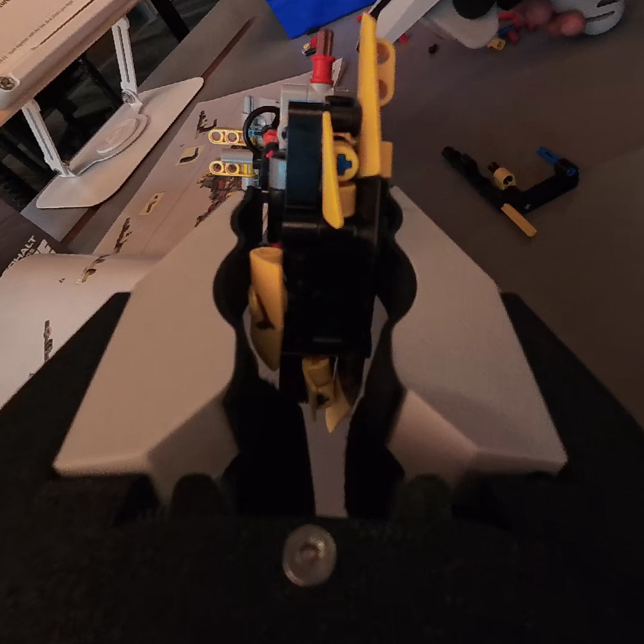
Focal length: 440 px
Operator: i need the depth for the half-built lego car chassis at (320, 278)
Roughly is fine. Tell me briefly.
Robot: Maybe 10 cm.
Operator: From the camera, how far is point (527, 405)? Roughly is fine. Tell me briefly.
Robot: Maybe 7 cm.
Operator: Distance of point (413, 356) from the lens? Roughly is fine. Tell me briefly.
Robot: 8 cm, roughly.
Operator: Find the depth of the small black L-shaped sub-assembly at (510, 181). Roughly is fine. Tell me briefly.
Robot: About 23 cm from the camera.
Operator: please estimate depth for the stand at (132, 134)
Roughly is fine. Tell me briefly.
Robot: Looks like 50 cm.
Operator: Estimate how far the small black L-shaped sub-assembly at (510, 181) lies from point (559, 577) in the physical scene. Roughly is fine. Tell me briefly.
Robot: Approximately 21 cm.
Operator: Of the two, point (150, 104) and point (627, 48), which is closest to the camera? Tell me briefly.
Robot: Point (627, 48), it seems.
